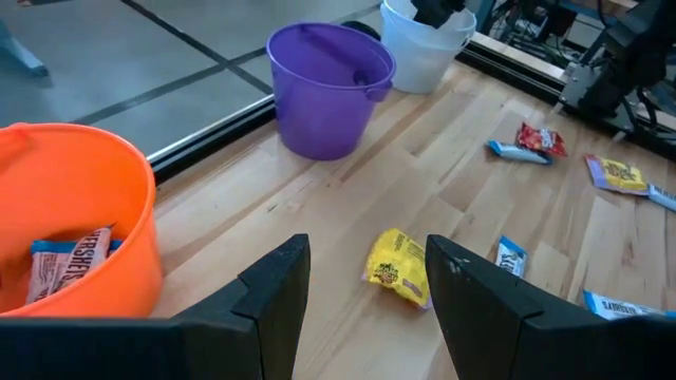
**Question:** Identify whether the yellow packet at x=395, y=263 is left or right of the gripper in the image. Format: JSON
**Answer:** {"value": "right"}

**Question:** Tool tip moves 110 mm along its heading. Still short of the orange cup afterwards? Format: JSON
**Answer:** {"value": true}

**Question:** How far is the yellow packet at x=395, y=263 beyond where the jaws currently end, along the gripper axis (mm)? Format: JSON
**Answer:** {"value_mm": 185}

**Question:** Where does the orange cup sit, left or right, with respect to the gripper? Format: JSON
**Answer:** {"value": "left"}

